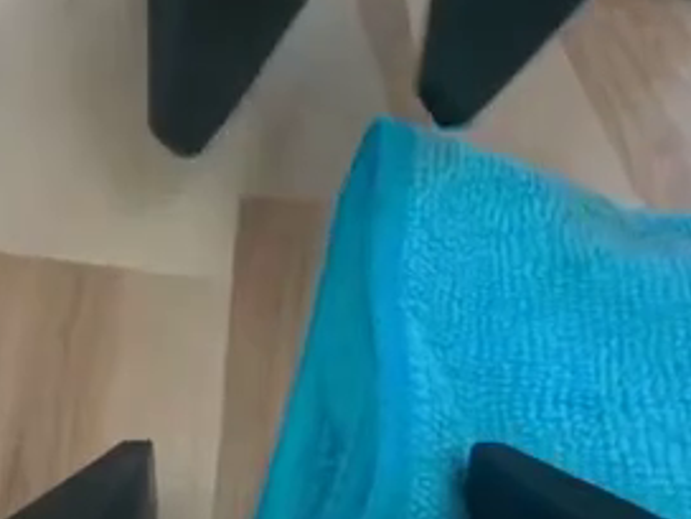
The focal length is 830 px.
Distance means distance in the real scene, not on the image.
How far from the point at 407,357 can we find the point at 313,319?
0.020 metres

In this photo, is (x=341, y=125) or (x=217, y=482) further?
(x=341, y=125)

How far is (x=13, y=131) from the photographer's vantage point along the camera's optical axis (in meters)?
0.163

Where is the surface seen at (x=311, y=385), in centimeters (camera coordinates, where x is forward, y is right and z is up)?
(12.9, -0.6, -2.0)

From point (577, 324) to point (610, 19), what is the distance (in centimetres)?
15.4

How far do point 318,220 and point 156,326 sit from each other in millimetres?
44

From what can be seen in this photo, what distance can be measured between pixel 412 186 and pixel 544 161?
0.055 m

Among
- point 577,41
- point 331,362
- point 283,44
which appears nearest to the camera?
point 331,362

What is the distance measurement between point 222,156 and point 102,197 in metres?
0.029

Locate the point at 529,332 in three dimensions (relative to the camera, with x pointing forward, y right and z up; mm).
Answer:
(141, 30, -12)

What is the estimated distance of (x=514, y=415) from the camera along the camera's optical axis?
0.420 ft

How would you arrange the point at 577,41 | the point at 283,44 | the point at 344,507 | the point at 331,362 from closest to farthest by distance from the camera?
the point at 344,507 → the point at 331,362 → the point at 283,44 → the point at 577,41

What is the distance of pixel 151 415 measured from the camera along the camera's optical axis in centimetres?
11.9

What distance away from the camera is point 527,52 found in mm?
139

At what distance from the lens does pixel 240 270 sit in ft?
0.483

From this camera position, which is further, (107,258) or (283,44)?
(283,44)

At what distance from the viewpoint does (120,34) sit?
201mm

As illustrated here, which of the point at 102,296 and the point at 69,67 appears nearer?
the point at 102,296

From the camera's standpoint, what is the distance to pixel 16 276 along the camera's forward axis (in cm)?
13.4

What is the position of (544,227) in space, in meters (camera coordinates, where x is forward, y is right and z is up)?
(0.159, 0.036, 0.005)

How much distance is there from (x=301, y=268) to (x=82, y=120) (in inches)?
2.35

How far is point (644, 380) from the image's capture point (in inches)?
5.50

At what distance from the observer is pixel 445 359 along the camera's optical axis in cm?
13.2
